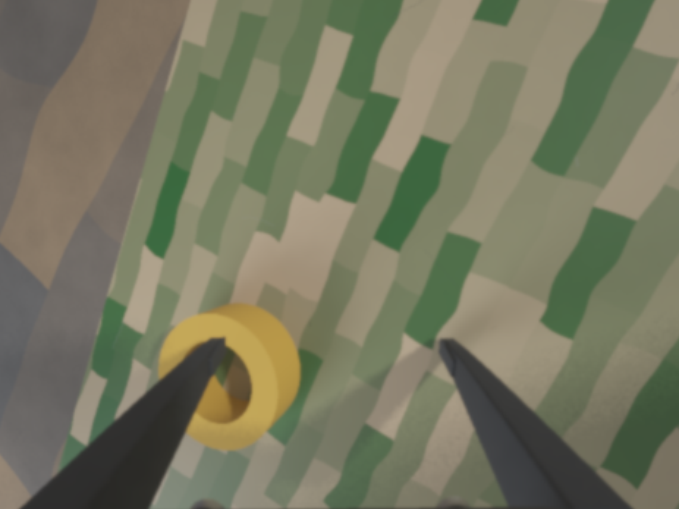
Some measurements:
Work out how far the spot at (x=30, y=408) is from the camera's viewpoint.
8.1 in
How much distance separates the camera from the spot at (x=216, y=123)?
6.0 in
How far is the spot at (x=3, y=298) from where the picture was taken?
8.1 in
What's the distance from my viewpoint to the spot at (x=223, y=24)?
5.8 in
Check whether the spot at (x=15, y=56) lies at a greater depth than the spot at (x=329, y=140).
Yep
